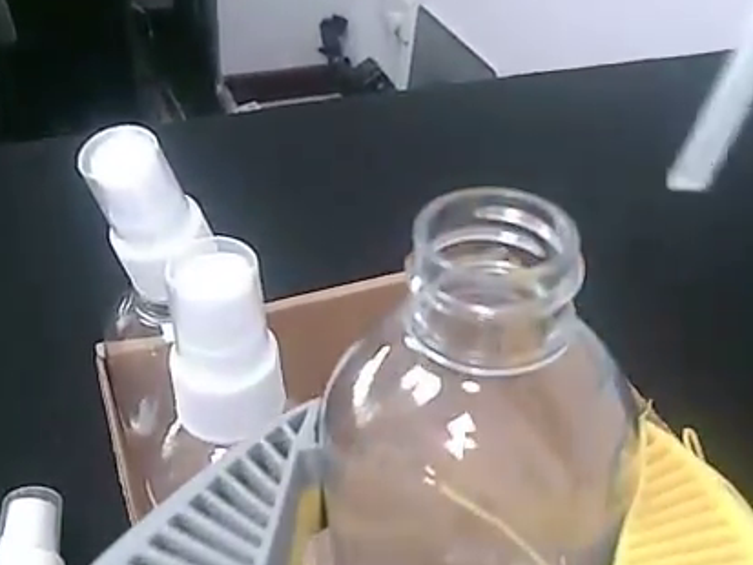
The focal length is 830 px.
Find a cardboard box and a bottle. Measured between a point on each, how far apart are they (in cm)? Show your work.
Cardboard box: at (314, 327), depth ≈ 31.6 cm
Bottle: at (225, 354), depth ≈ 16.9 cm
Gap across the image ≈ 0.5 cm
Depth gap = 31.6 − 16.9 = 14.7 cm
Distance = √(gap across the image² + depth gap²) = √(0.5² + 14.7²) = 14.7 cm
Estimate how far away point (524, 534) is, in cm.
10.0
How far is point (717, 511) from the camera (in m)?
0.100
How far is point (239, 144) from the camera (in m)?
0.464
